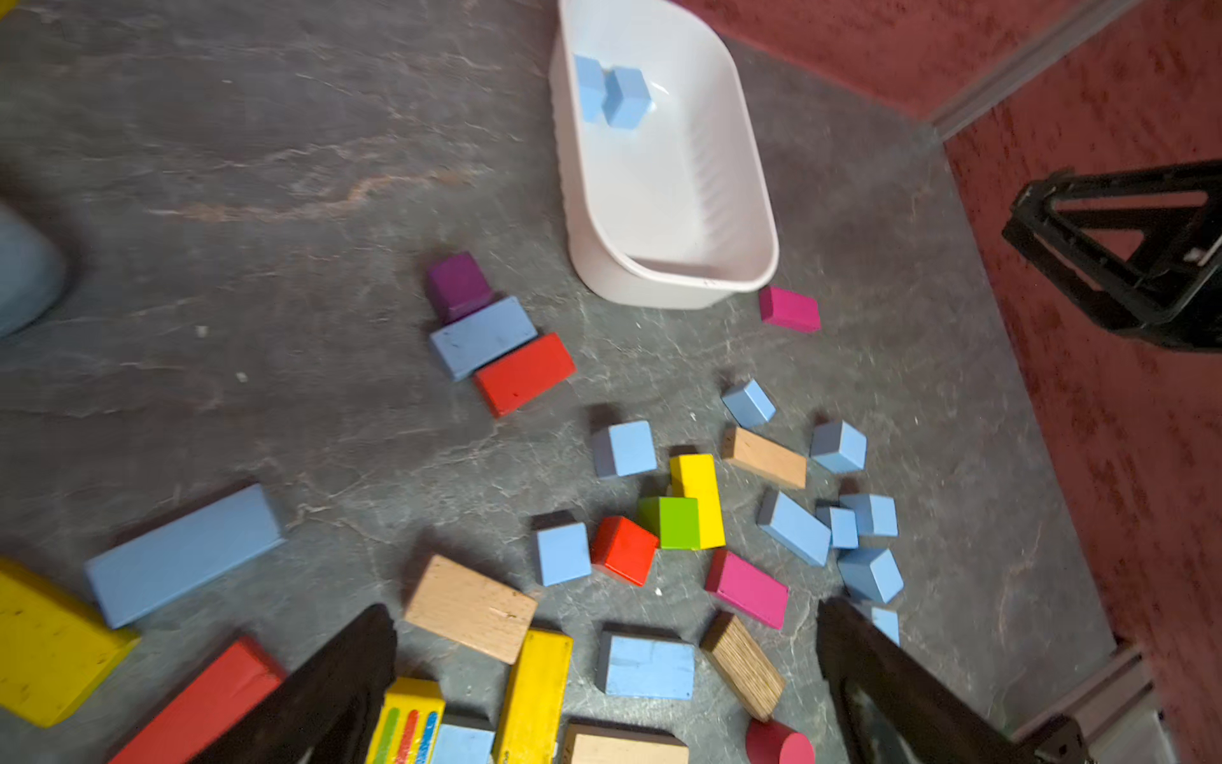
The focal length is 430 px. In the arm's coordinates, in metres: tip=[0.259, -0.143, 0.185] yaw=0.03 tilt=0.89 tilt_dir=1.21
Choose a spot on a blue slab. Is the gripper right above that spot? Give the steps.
Blue slab: at (481, 336)
Going straight down, the gripper lands at: (486, 575)
Offset right in the picture ≈ -0.012 m
Offset up in the picture ≈ 0.128 m
Picture right, in the arm's axes = (cos(yaw), sin(yaw)) = (cos(0.03), sin(0.03)) = (1.000, 0.030)
Picture up, in the arm's axes = (-sin(yaw), cos(yaw)) = (-0.030, 1.000)
Move = offset right × picture right + offset up × picture up = -0.012 × (1.000, 0.030) + 0.128 × (-0.030, 1.000) = (-0.016, 0.128) m
Target = tip + move = (0.259, -0.143) + (-0.016, 0.128) = (0.243, -0.015) m
Distance to move = √((-0.016)² + 0.128²) = 0.129 m
Lined up (within 0.02 m)? 0.129 ≥ 0.02, so no
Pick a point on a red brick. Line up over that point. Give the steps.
Red brick: at (524, 372)
Going straight down, the gripper lands at: (486, 575)
Offset right in the picture ≈ 0.016 m
Offset up in the picture ≈ 0.111 m
Picture right, in the arm's axes = (cos(yaw), sin(yaw)) = (cos(0.03), sin(0.03)) = (1.000, 0.030)
Picture up, in the arm's axes = (-sin(yaw), cos(yaw)) = (-0.030, 1.000)
Move = offset right × picture right + offset up × picture up = 0.016 × (1.000, 0.030) + 0.111 × (-0.030, 1.000) = (0.013, 0.111) m
Target = tip + move = (0.259, -0.143) + (0.013, 0.111) = (0.272, -0.032) m
Distance to move = √(0.013² + 0.111²) = 0.112 m
Lined up already (within 0.02 m)? 0.112 ≥ 0.02, so no
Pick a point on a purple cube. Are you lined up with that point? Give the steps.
Purple cube: at (457, 286)
Going straight down, the gripper lands at: (486, 575)
Offset right in the picture ≈ -0.031 m
Offset up in the picture ≈ 0.149 m
Picture right, in the arm's axes = (cos(yaw), sin(yaw)) = (cos(0.03), sin(0.03)) = (1.000, 0.030)
Picture up, in the arm's axes = (-sin(yaw), cos(yaw)) = (-0.030, 1.000)
Move = offset right × picture right + offset up × picture up = -0.031 × (1.000, 0.030) + 0.149 × (-0.030, 1.000) = (-0.035, 0.148) m
Target = tip + move = (0.259, -0.143) + (-0.035, 0.148) = (0.224, 0.005) m
Distance to move = √((-0.035)² + 0.148²) = 0.152 m
Lined up (within 0.02 m)? 0.152 ≥ 0.02, so no
